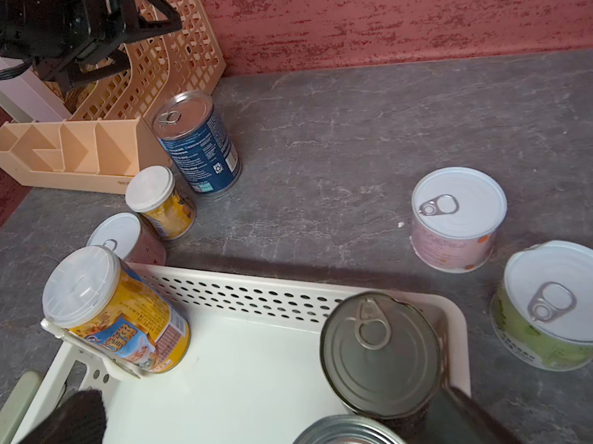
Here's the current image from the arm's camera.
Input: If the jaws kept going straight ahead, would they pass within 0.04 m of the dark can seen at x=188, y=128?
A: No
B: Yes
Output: A
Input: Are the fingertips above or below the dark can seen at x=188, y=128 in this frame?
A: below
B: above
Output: A
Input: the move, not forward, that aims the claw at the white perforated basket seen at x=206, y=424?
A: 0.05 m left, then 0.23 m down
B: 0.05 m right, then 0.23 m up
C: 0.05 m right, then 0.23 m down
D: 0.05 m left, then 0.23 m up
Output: A
